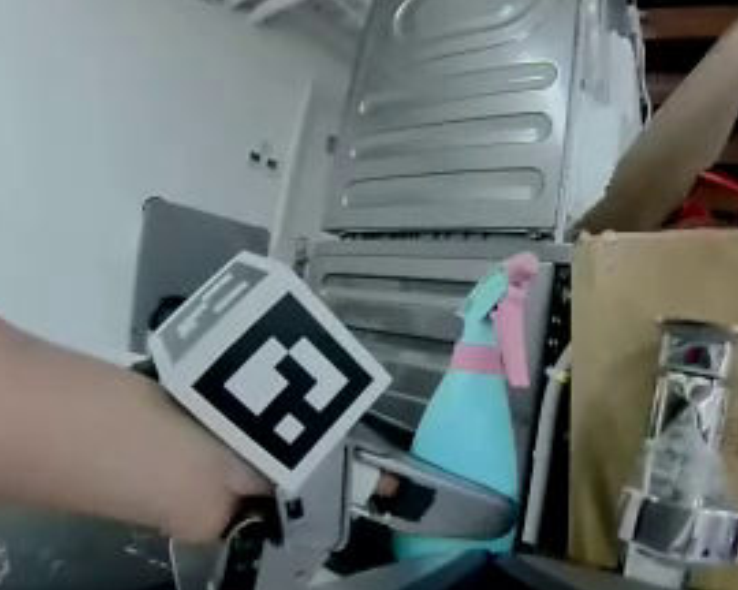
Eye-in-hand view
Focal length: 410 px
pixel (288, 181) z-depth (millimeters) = 2464
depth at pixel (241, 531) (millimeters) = 163
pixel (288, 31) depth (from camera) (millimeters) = 2348
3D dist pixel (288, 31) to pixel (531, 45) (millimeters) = 2218
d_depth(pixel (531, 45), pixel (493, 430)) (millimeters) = 363
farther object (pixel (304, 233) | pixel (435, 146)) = pixel (304, 233)
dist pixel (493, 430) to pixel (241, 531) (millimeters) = 150
